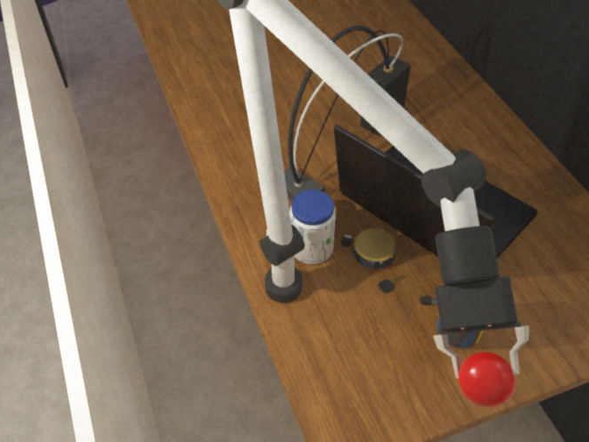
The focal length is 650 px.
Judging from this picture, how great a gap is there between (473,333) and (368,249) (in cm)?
26.3

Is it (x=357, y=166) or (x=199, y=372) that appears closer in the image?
(x=357, y=166)

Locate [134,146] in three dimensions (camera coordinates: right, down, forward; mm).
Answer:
(-649, -304, 2603)

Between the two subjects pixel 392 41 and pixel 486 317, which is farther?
pixel 392 41

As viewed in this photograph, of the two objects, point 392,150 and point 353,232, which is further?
point 392,150

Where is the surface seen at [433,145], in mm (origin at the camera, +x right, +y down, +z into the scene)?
(178, -97, 836)

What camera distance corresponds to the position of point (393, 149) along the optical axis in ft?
4.951

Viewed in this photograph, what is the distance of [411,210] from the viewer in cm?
126.7

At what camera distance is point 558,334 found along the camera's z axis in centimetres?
121.2

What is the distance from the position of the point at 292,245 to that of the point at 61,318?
43.9cm

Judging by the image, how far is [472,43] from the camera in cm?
168.2

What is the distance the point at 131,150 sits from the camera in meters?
2.587

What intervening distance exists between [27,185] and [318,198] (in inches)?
64.32

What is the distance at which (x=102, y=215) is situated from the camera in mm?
2369

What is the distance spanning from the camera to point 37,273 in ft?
7.234

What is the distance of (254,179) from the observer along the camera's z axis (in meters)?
1.469

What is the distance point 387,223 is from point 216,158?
433 millimetres
